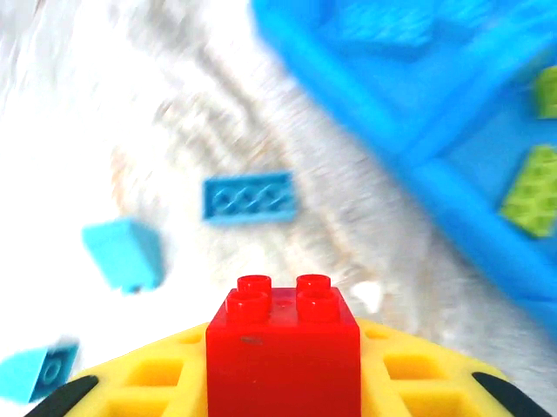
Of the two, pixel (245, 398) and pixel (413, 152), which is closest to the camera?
pixel (245, 398)
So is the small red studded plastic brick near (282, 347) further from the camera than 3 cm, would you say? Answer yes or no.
Yes.
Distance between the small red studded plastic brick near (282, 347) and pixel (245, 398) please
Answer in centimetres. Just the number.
1.3
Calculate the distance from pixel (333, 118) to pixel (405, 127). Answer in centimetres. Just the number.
8.7
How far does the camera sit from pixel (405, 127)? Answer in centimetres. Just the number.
19.5
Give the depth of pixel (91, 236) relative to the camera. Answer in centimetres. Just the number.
20.9
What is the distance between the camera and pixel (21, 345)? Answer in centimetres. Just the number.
24.0
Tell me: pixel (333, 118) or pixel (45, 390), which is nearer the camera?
pixel (45, 390)
